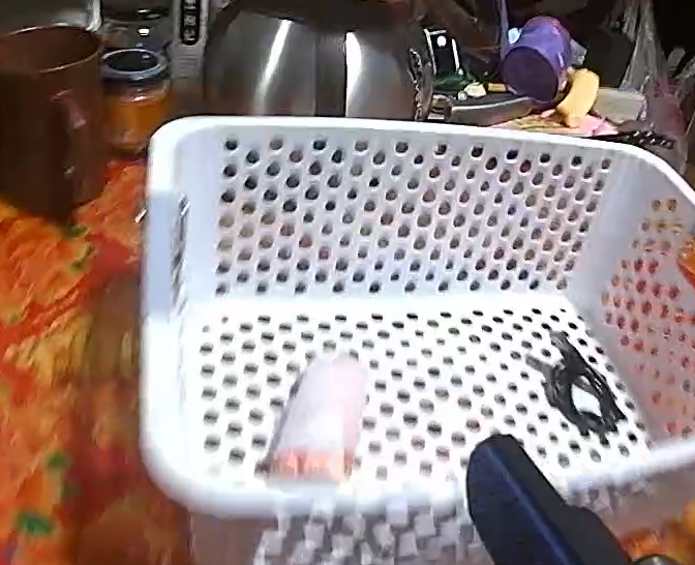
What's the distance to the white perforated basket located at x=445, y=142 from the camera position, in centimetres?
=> 33.7 cm
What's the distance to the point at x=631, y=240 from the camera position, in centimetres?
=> 38.0 cm
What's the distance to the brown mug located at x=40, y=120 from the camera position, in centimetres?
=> 36.1 cm
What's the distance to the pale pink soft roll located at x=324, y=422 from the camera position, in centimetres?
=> 29.1 cm
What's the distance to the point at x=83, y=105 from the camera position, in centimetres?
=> 36.8 cm
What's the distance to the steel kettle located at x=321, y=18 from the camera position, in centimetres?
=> 36.9 cm
